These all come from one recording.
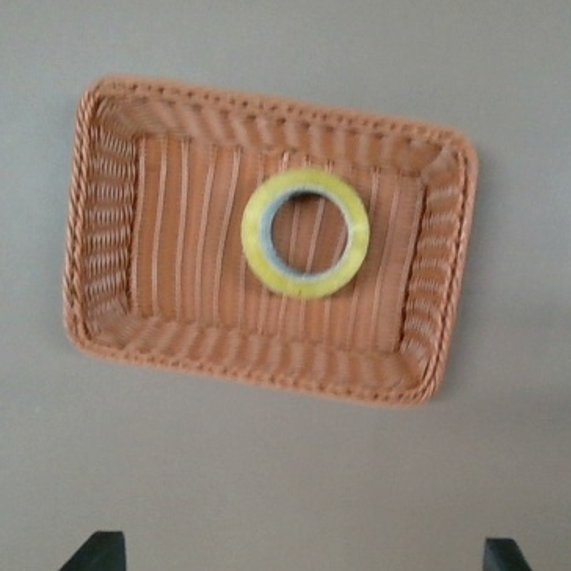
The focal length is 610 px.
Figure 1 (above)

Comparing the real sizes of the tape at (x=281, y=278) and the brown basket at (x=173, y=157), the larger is the brown basket.
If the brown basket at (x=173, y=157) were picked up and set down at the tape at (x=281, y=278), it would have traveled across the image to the right.
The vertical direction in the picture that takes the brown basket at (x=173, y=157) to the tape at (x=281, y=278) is down.
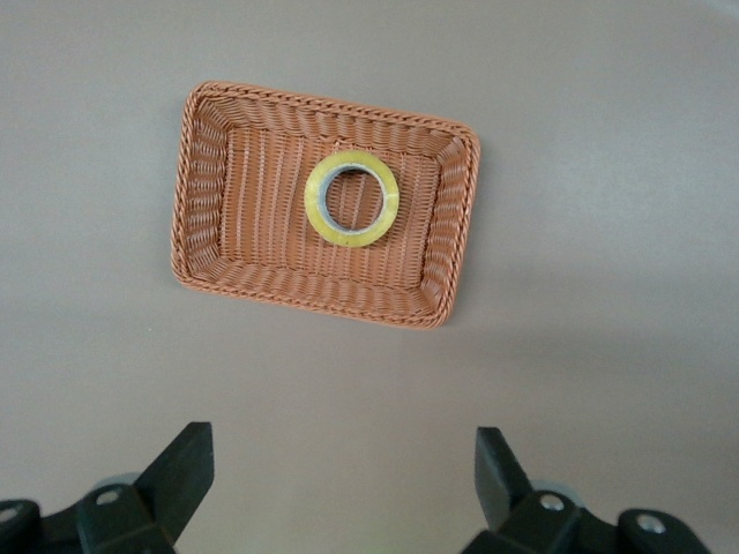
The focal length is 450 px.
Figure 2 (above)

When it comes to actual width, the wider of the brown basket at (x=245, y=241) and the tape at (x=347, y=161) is the brown basket.
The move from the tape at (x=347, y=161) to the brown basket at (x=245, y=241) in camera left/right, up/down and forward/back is 14.0 cm to the left, 8.7 cm down and 7.1 cm forward.
